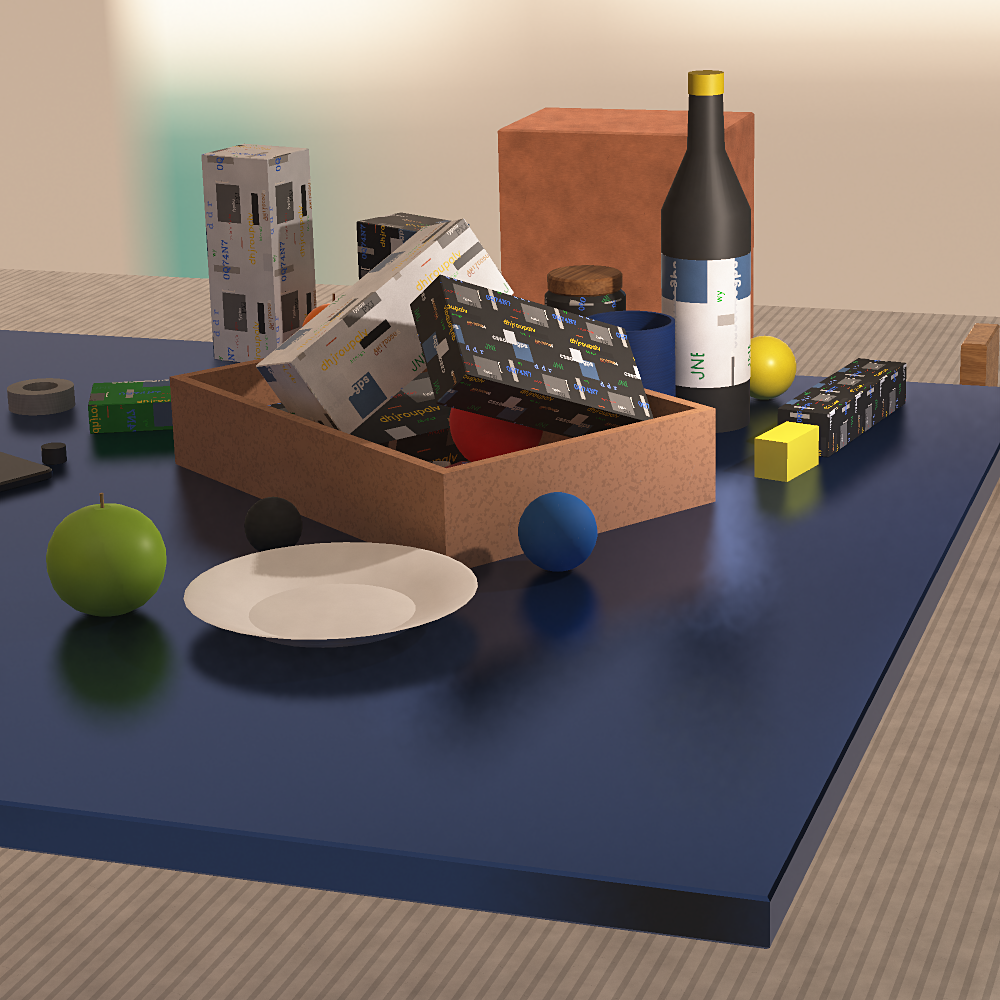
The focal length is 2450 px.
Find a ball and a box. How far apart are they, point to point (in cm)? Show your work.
Ball: pixel (770, 367), depth ~ 215.7 cm
Box: pixel (526, 361), depth ~ 183.0 cm
Difference in the image plane ~ 21.9 cm
Depth difference = 215.7 - 183.0 = 32.7 cm
Total distance = sqrt(difference in the image plane**2 + depth difference**2) = sqrt(21.9**2 + 32.7**2) = 39.4 cm
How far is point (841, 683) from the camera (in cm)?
153.2
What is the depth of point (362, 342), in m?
1.88
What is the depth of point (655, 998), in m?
3.00
